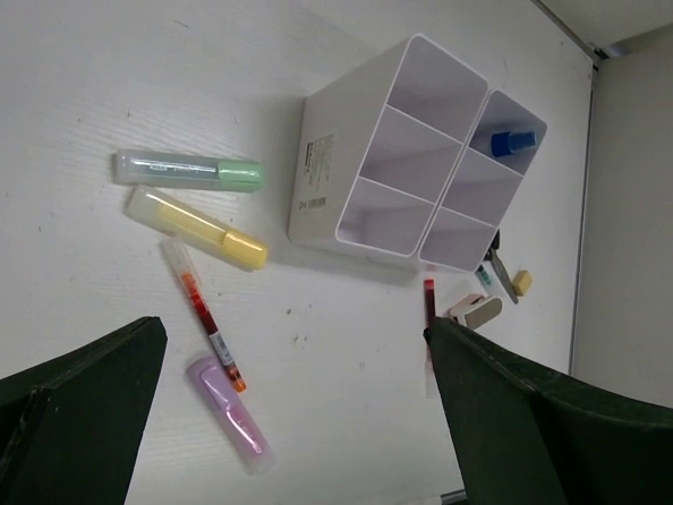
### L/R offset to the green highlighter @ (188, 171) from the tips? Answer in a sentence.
I'd say 89 mm to the left.

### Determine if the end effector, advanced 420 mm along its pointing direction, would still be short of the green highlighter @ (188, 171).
no

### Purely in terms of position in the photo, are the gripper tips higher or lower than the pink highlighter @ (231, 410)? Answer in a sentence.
In the photo, the gripper tips appear higher than the pink highlighter @ (231, 410).

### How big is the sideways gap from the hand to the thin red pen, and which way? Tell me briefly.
About 79 mm to the left.

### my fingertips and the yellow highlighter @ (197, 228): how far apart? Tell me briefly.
219 mm from the fingertips.

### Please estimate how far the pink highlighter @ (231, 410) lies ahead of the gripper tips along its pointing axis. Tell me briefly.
About 64 mm, forward only.

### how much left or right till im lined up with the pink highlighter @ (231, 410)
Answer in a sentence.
It comes to 61 mm to the left.

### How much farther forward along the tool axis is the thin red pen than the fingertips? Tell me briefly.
Still 118 mm.

